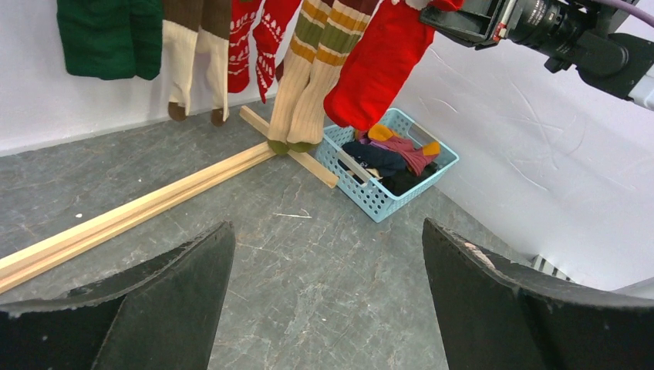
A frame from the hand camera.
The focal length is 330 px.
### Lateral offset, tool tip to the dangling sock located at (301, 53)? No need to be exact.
Left 44 millimeters

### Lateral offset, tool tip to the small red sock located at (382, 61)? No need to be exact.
Right 69 millimeters

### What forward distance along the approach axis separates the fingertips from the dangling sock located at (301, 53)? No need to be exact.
409 millimeters

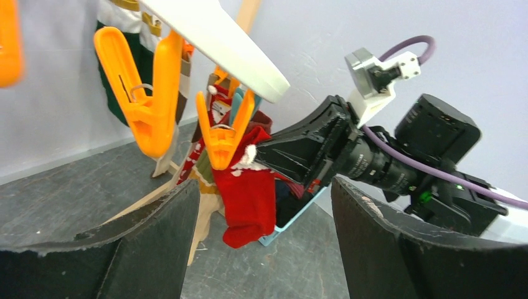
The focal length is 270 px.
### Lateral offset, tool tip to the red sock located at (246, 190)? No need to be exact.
Left 25 millimeters

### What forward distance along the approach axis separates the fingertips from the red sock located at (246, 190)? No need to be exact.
102 millimeters

